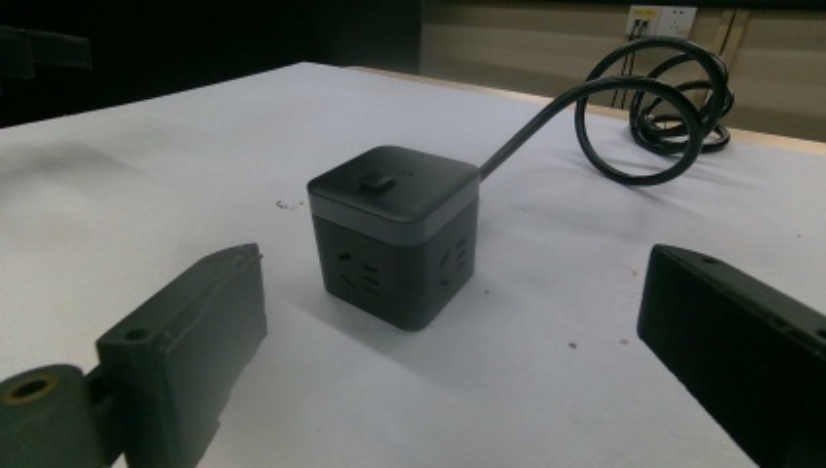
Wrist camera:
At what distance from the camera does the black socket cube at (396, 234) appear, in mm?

That's 157 mm.

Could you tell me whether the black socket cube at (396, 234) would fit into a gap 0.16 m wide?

Yes

